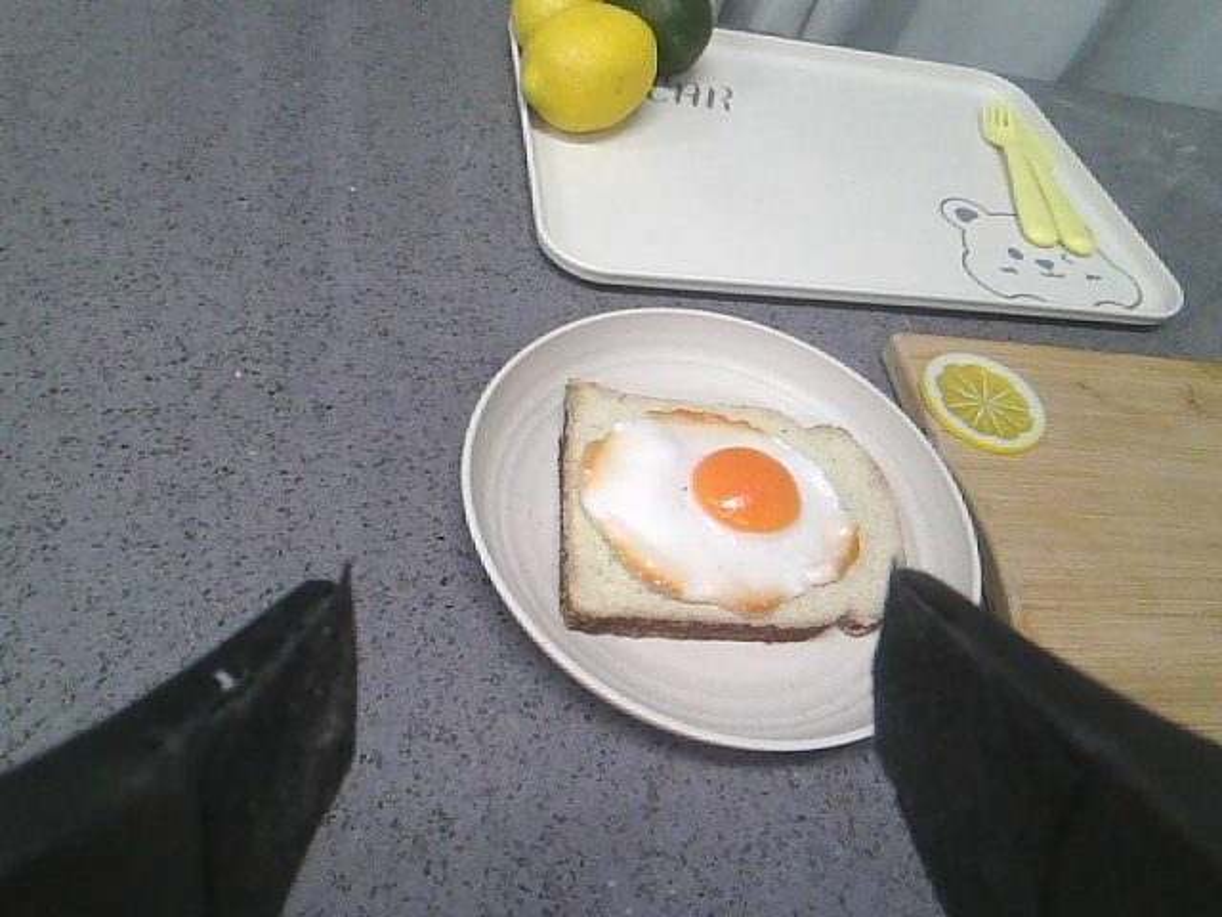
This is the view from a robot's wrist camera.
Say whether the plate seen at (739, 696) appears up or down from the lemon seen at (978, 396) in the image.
Down
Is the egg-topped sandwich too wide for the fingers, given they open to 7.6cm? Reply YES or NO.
YES
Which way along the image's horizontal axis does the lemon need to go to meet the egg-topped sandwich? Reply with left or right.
Left
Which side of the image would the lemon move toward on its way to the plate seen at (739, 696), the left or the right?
Left
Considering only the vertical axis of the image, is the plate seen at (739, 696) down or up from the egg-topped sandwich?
Down
